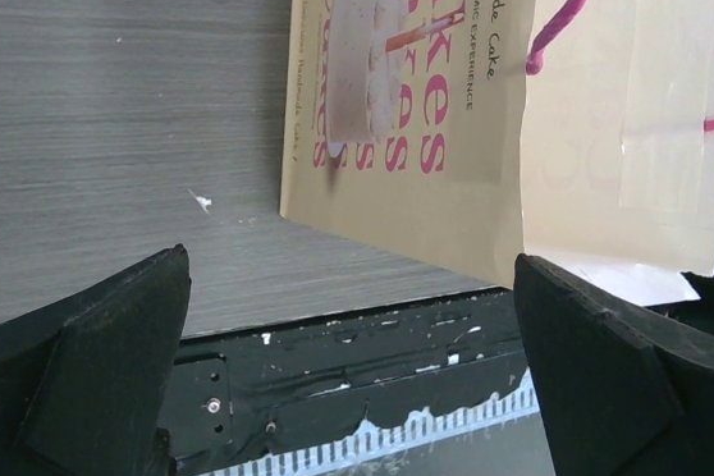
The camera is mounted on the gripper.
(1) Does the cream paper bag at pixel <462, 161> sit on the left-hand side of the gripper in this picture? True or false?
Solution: false
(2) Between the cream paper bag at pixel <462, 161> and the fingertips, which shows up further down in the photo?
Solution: the fingertips
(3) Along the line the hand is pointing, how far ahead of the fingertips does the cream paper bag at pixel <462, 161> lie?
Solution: 0.071 m
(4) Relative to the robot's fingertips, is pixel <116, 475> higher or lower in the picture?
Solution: lower
